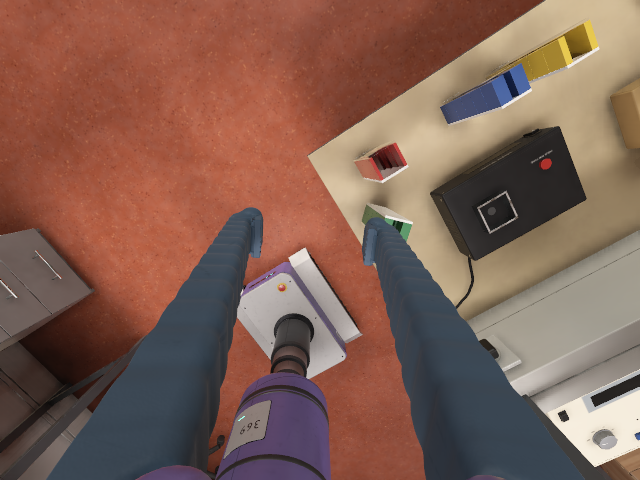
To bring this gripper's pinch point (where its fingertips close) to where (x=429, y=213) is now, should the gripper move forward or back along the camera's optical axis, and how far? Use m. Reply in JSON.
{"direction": "forward", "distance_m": 0.312}

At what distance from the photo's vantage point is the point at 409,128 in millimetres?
571

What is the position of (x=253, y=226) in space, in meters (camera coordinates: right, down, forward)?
(-0.063, -0.013, 0.263)

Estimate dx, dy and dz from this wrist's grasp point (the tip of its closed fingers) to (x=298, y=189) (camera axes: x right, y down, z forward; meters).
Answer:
(-0.104, -0.254, 1.133)

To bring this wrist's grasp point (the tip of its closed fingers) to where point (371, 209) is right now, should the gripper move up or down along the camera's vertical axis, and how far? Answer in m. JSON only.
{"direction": "up", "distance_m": 0.055}

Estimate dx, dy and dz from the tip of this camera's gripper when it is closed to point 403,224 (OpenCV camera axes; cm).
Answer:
(14.0, -2.0, 14.4)

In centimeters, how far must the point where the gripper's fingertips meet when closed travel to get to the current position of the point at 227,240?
12.3

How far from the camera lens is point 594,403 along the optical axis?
2.175ft

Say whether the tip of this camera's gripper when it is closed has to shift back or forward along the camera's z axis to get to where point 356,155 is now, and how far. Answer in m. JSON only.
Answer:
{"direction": "forward", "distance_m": 0.279}

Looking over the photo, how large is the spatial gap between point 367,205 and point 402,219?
156 millimetres

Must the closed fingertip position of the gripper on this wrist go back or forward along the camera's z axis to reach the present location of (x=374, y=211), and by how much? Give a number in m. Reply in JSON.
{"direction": "forward", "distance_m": 0.217}

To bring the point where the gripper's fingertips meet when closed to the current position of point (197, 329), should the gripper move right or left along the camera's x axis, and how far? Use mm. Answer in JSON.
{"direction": "left", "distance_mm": 33}

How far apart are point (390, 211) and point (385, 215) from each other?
0.324 ft

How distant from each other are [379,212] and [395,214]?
1.41 inches

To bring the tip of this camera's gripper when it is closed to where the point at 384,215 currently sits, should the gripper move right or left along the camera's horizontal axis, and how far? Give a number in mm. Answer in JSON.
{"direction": "right", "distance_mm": 111}

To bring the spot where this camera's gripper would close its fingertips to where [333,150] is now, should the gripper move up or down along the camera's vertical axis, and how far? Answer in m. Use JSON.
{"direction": "up", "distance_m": 0.180}

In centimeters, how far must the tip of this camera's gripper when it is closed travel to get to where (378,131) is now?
36.8

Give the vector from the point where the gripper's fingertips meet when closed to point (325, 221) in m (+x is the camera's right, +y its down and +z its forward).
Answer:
(0.036, -0.093, 1.176)

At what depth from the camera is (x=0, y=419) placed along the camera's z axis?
1.409 m

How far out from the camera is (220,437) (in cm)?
179.6
